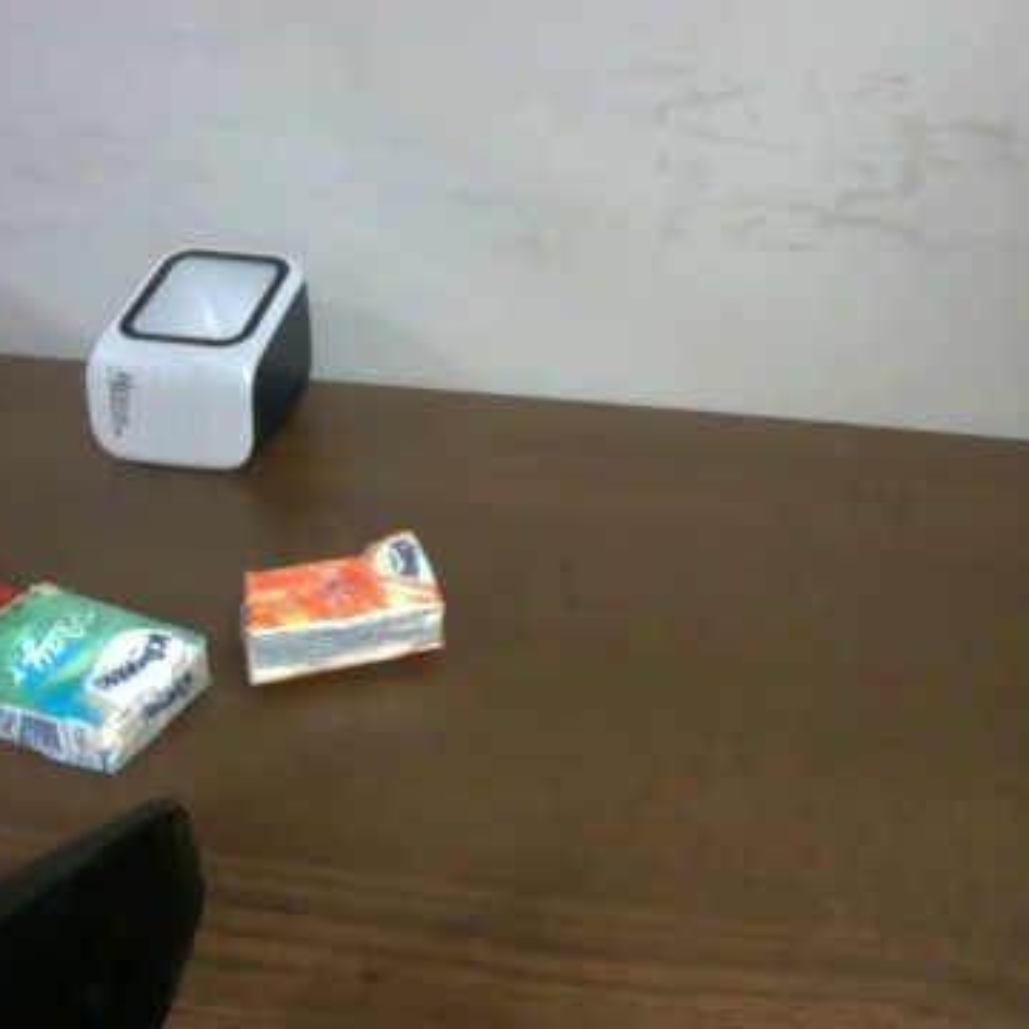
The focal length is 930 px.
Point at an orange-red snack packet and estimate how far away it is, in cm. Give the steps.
Position in the image: (344, 613)
Opposite edges: (245, 628), (438, 587)
Size in pixels = √((438 - 245)² + (628 - 587)²) = 197 px
True size ≈ 7.3 cm
Depth = focal length × true size / size in pixels = 930 × 7.3 / 197 = 34.5 cm
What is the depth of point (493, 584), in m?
0.433
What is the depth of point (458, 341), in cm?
61.9
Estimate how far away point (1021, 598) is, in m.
0.459
